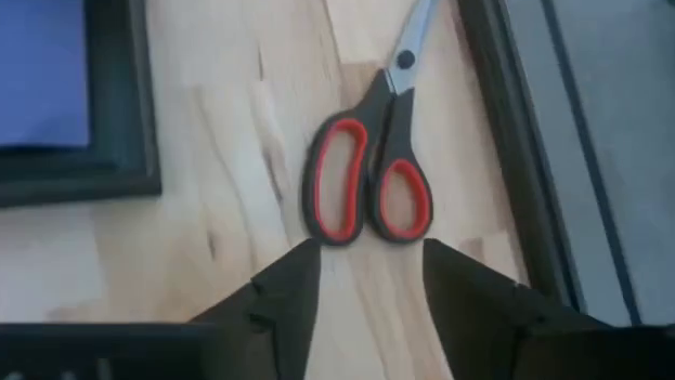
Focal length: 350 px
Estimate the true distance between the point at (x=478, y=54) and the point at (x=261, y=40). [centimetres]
14.1 centimetres
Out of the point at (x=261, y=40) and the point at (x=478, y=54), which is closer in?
The point at (x=261, y=40)
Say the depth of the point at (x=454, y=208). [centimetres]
21.4 centimetres
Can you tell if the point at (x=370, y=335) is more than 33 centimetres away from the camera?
No
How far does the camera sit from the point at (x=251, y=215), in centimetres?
17.2 centimetres
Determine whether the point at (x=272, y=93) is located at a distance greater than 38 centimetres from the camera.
No
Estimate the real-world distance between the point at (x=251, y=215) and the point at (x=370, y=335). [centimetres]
8.8 centimetres
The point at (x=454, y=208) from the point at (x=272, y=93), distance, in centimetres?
12.6 centimetres
